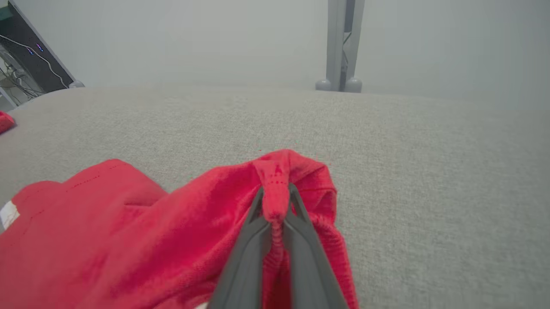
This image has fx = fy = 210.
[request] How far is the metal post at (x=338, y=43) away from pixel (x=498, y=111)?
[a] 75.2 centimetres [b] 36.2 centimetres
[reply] b
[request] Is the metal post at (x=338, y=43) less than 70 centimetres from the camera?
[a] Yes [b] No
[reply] a
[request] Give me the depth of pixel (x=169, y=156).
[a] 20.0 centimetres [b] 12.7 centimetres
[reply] a
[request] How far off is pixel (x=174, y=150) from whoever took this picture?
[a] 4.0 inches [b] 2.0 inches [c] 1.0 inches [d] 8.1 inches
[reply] d
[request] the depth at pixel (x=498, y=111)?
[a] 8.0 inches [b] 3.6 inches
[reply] a
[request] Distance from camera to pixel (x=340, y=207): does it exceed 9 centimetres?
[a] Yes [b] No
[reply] a
